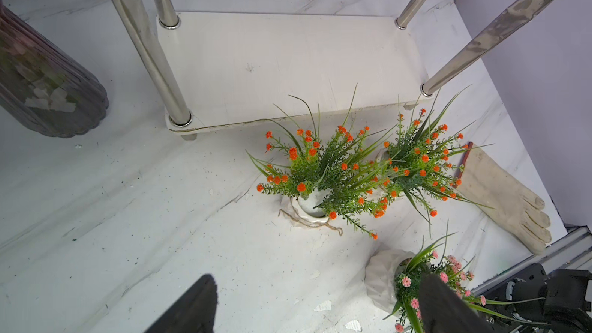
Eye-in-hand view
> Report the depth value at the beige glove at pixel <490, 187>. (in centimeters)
Approx. 57.0 centimeters
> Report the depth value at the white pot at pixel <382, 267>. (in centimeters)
Approx. 39.4 centimeters
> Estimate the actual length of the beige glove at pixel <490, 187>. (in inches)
Approx. 9.6 inches
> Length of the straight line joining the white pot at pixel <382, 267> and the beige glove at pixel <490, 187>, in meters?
Approx. 0.347 meters
